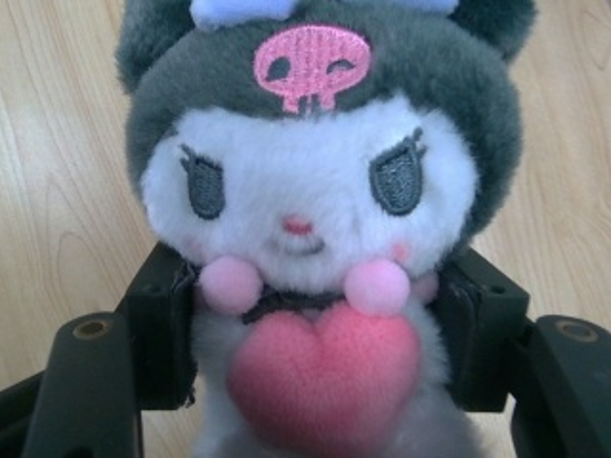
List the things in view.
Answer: A plush toy with a pink heart, two black gripper fingers and a light wood-grain surface are in view.
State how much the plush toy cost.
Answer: I can't tell the plush toy's price from the photo.
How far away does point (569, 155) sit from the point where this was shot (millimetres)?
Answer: The depth of point (569, 155) is 221 millimeters.
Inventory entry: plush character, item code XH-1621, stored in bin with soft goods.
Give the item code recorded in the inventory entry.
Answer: The item code is XH-1621.
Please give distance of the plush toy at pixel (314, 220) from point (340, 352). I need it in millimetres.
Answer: Going straight from the plush toy at pixel (314, 220) to point (340, 352) covers 22 millimeters.
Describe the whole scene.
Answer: A plush character with a white face and a dark grey hood is held between two black gripper fingers. The hood has a pink skull on the front, and the toy has a pink plush heart on its chest. Behind it is a light surface with a wood grain.
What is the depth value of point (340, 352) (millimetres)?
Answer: Point (340, 352) lies at roughly 69 millimeters from the camera.
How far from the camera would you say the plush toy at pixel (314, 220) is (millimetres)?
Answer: Looking through the camera, the plush toy at pixel (314, 220) is about 71 millimeters away.
